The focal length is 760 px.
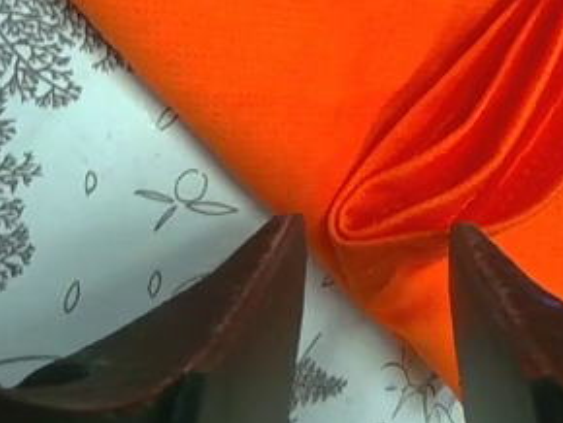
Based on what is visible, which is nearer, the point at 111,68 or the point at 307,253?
the point at 111,68

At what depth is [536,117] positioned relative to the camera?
0.161 meters

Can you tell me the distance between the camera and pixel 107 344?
3.54 inches

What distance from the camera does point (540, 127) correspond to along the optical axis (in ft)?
0.526

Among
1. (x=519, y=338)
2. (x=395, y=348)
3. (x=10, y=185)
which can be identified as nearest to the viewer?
(x=519, y=338)

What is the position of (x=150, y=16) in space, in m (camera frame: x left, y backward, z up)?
(0.022, -0.133, 0.034)

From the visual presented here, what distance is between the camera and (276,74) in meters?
0.147

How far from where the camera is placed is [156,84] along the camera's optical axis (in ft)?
0.458

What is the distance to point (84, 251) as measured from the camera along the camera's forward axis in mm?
146

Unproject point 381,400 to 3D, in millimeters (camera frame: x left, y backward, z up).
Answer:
(-25, -191, -47)

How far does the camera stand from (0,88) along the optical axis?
0.133 m

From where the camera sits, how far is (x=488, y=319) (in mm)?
97

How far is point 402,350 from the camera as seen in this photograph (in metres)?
0.191

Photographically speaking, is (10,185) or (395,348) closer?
(10,185)

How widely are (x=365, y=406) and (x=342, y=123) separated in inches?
2.88

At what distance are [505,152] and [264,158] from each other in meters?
0.051

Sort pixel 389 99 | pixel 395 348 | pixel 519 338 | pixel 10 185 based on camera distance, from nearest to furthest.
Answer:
pixel 519 338, pixel 10 185, pixel 389 99, pixel 395 348

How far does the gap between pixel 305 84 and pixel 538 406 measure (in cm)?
9.5

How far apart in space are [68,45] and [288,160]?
46 millimetres

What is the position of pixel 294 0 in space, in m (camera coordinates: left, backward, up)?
(-0.002, -0.146, 0.041)

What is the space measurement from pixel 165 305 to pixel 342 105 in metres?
0.070
